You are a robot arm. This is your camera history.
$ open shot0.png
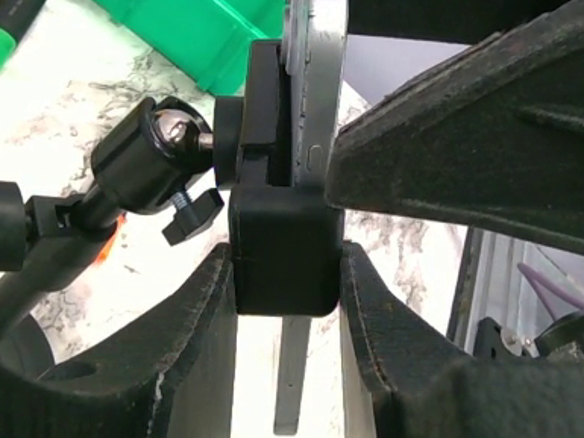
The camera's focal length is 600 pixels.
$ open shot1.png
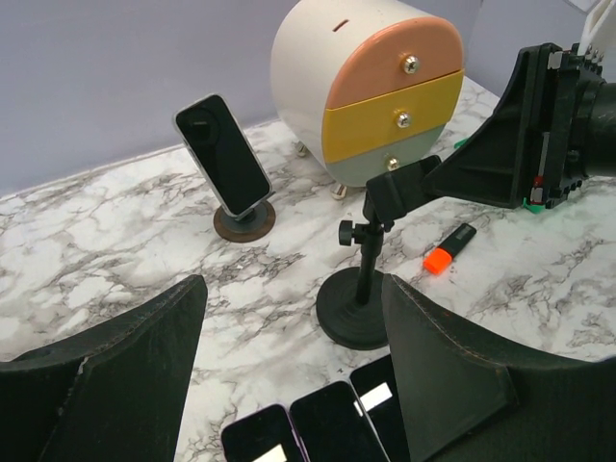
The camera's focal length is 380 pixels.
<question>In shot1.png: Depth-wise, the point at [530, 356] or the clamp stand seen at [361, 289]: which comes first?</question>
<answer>the point at [530, 356]</answer>
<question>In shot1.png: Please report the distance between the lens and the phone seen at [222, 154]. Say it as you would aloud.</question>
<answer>forty-eight centimetres</answer>
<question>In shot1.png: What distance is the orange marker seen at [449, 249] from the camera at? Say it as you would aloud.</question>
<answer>fifty-two centimetres</answer>
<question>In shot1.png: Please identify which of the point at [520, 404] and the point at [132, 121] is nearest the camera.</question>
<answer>the point at [520, 404]</answer>
